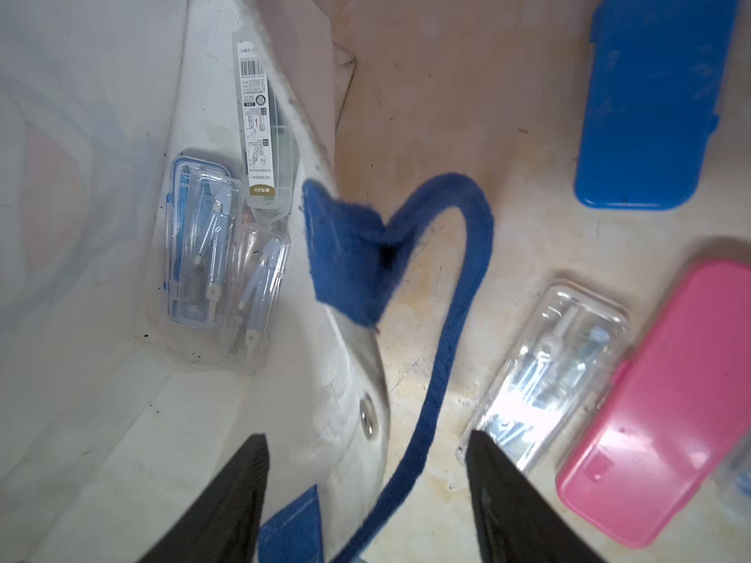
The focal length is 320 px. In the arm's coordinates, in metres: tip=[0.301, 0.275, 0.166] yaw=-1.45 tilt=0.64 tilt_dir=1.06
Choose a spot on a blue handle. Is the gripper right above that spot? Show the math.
Blue handle: pixel (457, 313)
Where the gripper would land: (469, 334)
Offset right in the picture ~ -0.009 m
Offset up in the picture ~ 0.014 m
Picture right, in the arm's axes = (cos(yaw), sin(yaw)) = (cos(-1.45), sin(-1.45)) = (0.121, -0.993)
Picture up, in the arm's axes = (-sin(yaw), cos(yaw)) = (0.993, 0.121)
Move = offset right * picture right + offset up * picture up = -0.009 * (0.121, -0.993) + 0.014 * (0.993, 0.121) = (0.013, 0.011) m
New position = tip + move = (0.301, 0.275) + (0.013, 0.011) = (0.314, 0.286) m
Distance to move = sqrt(0.013**2 + 0.011**2) = 0.017 m
Lined up (within 0.02 m)? 0.017 < 0.02, so yes
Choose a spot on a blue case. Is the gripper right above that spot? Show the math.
Blue case: pixel (652, 98)
Where the gripper would land: (469, 334)
Offset right in the picture ~ 0.085 m
Offset up in the picture ~ 0.130 m
Picture right, in the arm's axes = (cos(yaw), sin(yaw)) = (cos(-1.45), sin(-1.45)) = (0.121, -0.993)
Picture up, in the arm's axes = (-sin(yaw), cos(yaw)) = (0.993, 0.121)
Move = offset right * picture right + offset up * picture up = 0.085 * (0.121, -0.993) + 0.130 * (0.993, 0.121) = (0.139, -0.069) m
New position = tip + move = (0.301, 0.275) + (0.139, -0.069) = (0.440, 0.206) m
Distance to move = sqrt(0.139**2 + (-0.069)**2) = 0.155 m
Lined up (within 0.02 m)? 0.155 >= 0.02, so no
